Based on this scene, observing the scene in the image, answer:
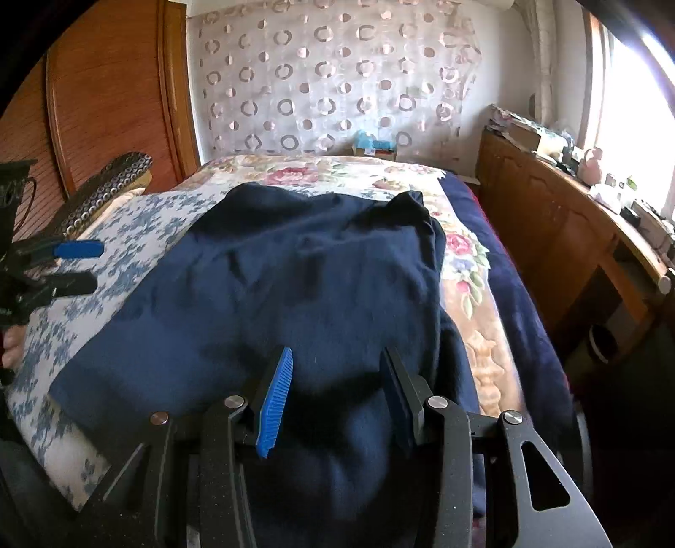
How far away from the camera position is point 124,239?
0.263 meters

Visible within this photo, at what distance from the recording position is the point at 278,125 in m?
1.825

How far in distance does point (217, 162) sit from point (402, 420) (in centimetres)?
170.2

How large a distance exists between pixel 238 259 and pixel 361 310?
0.341 ft

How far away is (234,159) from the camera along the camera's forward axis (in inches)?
56.43

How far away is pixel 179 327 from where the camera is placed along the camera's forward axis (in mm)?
149

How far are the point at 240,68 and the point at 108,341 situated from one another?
226.6cm

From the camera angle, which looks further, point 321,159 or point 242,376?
point 321,159

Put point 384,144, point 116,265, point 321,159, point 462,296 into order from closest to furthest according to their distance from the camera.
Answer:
point 116,265 < point 462,296 < point 321,159 < point 384,144

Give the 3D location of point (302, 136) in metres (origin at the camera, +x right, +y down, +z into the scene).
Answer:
(-0.271, -1.194, 1.882)

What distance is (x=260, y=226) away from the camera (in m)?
0.226

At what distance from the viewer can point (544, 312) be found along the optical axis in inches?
42.21

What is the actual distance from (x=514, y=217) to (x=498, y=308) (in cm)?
114.3

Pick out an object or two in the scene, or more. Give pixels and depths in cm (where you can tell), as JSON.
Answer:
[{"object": "bed", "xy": [139, 219]}, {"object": "cuff", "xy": [411, 202]}, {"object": "navy garment", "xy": [303, 295], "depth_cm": 16.1}]

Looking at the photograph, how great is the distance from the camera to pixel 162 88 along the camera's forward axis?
0.846 metres

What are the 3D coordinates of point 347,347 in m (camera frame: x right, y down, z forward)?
(0.005, 0.029, 0.134)

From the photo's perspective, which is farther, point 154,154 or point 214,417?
point 154,154

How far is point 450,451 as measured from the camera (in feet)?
0.181
